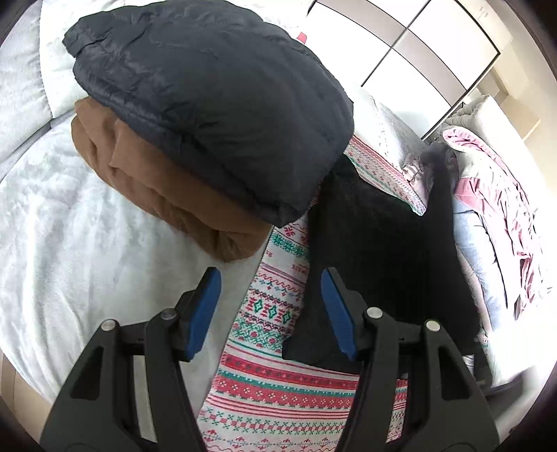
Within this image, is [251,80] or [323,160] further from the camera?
[323,160]

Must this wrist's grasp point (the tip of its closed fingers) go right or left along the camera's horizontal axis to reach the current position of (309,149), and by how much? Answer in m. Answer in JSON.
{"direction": "right", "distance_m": 0.032}

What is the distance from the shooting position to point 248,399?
0.514 ft

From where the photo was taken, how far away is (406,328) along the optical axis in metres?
0.065

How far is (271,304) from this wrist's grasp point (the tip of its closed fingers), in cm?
10.5

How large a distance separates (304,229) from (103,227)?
249 mm

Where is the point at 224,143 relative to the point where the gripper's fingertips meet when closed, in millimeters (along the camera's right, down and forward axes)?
(-32, -87, 6)

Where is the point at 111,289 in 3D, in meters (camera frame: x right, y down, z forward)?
(-0.154, 0.068, 0.156)

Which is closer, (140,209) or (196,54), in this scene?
(196,54)

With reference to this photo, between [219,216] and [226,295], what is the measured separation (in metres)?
0.088

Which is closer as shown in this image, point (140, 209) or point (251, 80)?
point (251, 80)

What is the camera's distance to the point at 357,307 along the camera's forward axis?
7.8 centimetres

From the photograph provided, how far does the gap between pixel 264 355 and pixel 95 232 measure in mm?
217

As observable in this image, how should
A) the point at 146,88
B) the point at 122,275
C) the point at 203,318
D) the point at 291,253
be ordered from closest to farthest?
1. the point at 203,318
2. the point at 146,88
3. the point at 122,275
4. the point at 291,253

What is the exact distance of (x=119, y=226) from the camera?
183 mm

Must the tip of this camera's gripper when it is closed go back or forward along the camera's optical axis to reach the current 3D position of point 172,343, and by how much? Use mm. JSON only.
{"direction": "back", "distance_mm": 71}

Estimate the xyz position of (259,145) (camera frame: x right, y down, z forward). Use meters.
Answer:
(-0.008, -0.052, 0.142)

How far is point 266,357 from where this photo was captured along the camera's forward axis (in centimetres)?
18.8

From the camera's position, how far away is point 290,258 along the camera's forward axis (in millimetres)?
258

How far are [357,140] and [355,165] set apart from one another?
0.422ft

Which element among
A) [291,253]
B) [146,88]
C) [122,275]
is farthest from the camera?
[291,253]

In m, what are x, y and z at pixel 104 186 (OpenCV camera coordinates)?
(-0.191, -0.039, 0.188)

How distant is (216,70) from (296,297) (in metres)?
0.236

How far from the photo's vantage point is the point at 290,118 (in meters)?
0.149

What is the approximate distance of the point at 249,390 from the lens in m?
0.163

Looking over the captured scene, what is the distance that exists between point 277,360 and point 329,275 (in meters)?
0.150

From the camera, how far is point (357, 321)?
70mm
